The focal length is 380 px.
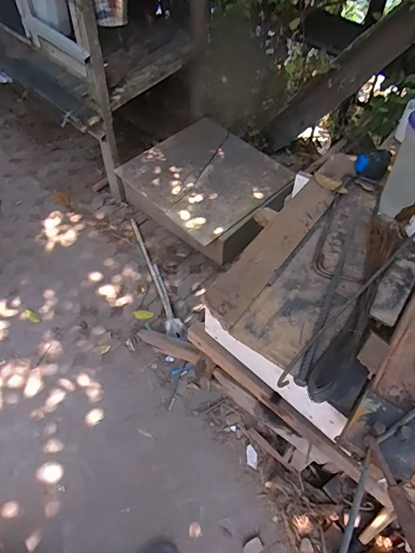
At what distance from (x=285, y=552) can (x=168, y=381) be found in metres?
0.64

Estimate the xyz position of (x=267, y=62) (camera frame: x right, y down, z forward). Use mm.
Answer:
(251, -885, 1596)

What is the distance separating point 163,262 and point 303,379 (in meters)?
1.15

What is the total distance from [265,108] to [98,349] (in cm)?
128.0

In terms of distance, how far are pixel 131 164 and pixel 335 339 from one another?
4.454 ft

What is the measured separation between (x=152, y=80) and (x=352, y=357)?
1.46m

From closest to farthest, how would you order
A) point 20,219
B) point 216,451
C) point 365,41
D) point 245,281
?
point 245,281
point 216,451
point 365,41
point 20,219

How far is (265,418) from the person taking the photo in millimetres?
869

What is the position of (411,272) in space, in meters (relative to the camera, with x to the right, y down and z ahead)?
(0.419, -0.008, 0.774)

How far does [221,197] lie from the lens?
1.64m

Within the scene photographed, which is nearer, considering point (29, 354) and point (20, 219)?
point (29, 354)

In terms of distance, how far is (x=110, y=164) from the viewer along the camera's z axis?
5.518 ft

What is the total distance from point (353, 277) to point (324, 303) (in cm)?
9.6

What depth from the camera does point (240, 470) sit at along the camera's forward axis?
1215 millimetres

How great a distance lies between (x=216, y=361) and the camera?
2.738 ft

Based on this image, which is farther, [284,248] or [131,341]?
[131,341]

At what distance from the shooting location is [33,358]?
145.6cm

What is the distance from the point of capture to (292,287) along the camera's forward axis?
748mm

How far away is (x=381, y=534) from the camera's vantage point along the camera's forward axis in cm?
98.1

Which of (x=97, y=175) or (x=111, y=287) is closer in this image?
(x=111, y=287)

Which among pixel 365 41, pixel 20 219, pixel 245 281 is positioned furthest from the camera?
pixel 20 219

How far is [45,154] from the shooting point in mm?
2060

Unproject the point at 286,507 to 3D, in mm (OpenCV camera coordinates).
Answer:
(237, 688, 1108)
